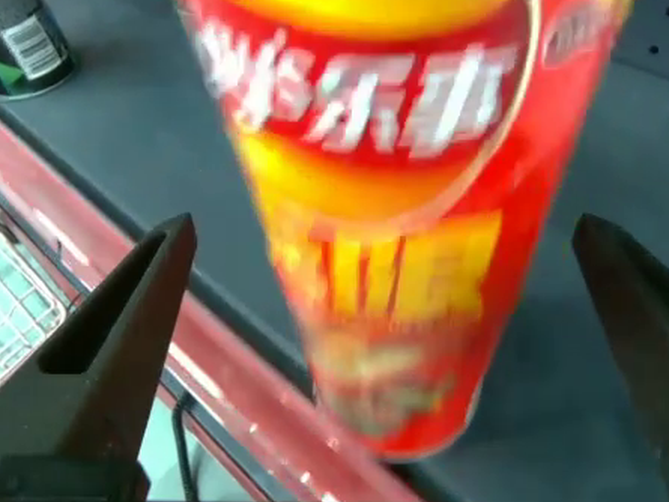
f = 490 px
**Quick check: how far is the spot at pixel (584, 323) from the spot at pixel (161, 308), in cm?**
I'd say 18.0cm.

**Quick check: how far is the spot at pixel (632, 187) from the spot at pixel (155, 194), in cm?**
I'd say 25.7cm.

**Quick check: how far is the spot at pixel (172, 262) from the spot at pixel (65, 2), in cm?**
I'd say 43.4cm.

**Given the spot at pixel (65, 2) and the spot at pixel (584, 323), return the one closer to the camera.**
That would be the spot at pixel (584, 323).

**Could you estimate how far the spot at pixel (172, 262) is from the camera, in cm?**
Its depth is about 10.9cm.

